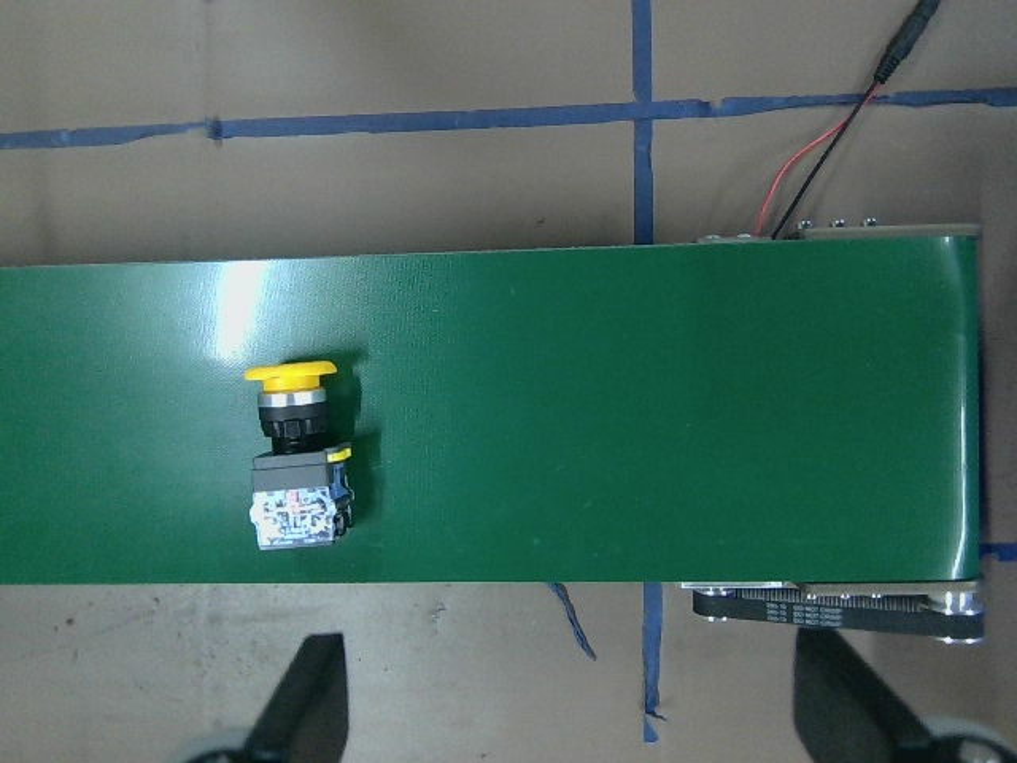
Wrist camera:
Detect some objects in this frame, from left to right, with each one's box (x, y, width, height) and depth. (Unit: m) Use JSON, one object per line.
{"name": "blue tape", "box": [0, 122, 205, 27], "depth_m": 0.416}
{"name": "green conveyor belt", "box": [0, 237, 979, 346], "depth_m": 0.328}
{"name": "blue tape", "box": [218, 103, 422, 35], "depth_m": 0.399}
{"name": "blue tape", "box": [631, 0, 22, 103], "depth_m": 0.395}
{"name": "blue tape", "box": [634, 119, 21, 126], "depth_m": 0.397}
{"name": "blue tape", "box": [639, 99, 76, 20], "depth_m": 0.395}
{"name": "blue tape", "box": [642, 582, 24, 162], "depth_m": 0.404}
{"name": "blue tape", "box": [709, 87, 308, 31], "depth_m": 0.393}
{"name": "black power connector", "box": [771, 0, 168, 240], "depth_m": 0.380}

